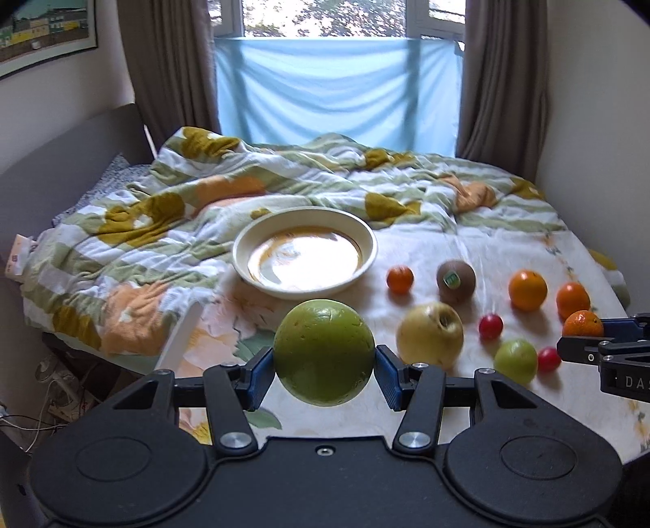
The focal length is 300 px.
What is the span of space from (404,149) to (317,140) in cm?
51.0

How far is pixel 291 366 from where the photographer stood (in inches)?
4.80

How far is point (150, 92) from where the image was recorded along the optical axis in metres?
1.146

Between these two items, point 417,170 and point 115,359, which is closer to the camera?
point 115,359

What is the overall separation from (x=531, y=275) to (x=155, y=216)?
1.011 metres

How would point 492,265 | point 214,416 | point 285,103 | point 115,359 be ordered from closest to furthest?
point 214,416 < point 492,265 < point 115,359 < point 285,103

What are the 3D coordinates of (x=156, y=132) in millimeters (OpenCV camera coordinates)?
(-909, -821, 1302)

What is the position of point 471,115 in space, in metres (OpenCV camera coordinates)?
(0.721, -0.830, 1.190)

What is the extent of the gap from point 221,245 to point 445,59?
55.29 inches

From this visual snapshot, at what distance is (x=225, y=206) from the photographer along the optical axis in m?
0.846

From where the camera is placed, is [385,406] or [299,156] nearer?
[385,406]

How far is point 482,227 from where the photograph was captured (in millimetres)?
838

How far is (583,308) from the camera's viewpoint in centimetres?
29.4

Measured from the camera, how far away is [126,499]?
0.117ft

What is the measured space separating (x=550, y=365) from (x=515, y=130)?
1.425 m

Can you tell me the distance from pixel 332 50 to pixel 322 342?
1578 millimetres

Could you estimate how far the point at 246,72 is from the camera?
126.4 cm

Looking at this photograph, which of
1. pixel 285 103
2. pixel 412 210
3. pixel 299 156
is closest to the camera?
pixel 412 210

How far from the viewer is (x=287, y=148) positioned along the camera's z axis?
1319mm

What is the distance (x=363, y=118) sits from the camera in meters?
1.404

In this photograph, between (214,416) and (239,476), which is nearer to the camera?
(239,476)

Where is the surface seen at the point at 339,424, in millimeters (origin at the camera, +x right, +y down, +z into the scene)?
(13, 127, 254)

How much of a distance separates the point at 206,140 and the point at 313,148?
46.5 cm
